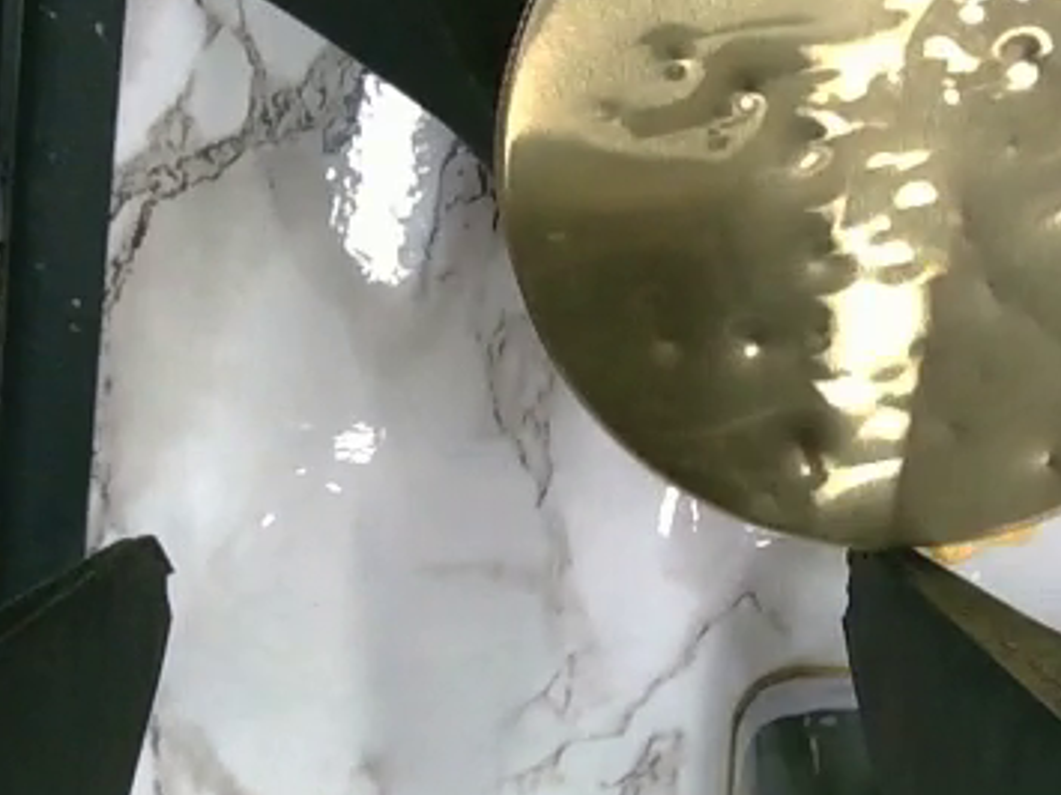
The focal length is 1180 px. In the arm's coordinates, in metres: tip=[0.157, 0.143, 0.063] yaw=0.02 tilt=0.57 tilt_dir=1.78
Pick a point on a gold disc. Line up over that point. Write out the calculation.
Gold disc: at (916, 150)
Where the gripper would land: (551, 426)
Error right in the image ≈ 0.045 m
Error up in the image ≈ 0.052 m
Image right, in the arm's axes = (cos(yaw), sin(yaw)) = (cos(0.02), sin(0.02)) = (1.000, 0.020)
Image up, in the arm's axes = (-sin(yaw), cos(yaw)) = (-0.020, 1.000)
Move = error right × image right + error up × image up = 0.045 × (1.000, 0.020) + 0.052 × (-0.020, 1.000) = (0.044, 0.053) m
New position = tip + move = (0.157, 0.143) + (0.044, 0.053) = (0.201, 0.196) m
Distance to move = √(0.044² + 0.053²) = 0.069 m
Lined up to begin with (within 0.02 m)? 0.069 ≥ 0.02, so no
